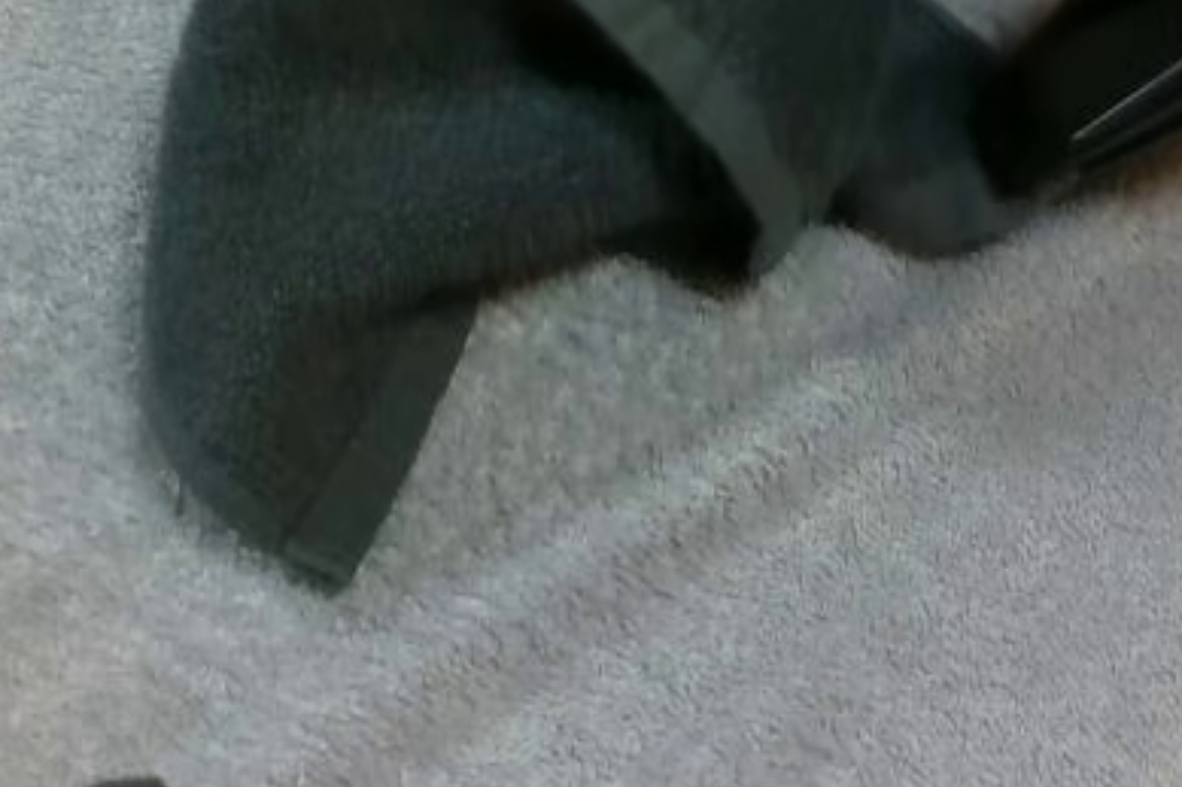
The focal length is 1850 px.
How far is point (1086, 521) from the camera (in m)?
0.379
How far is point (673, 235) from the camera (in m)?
0.387
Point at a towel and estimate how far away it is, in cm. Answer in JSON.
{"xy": [560, 1], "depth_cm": 34.9}
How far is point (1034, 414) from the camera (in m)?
0.387
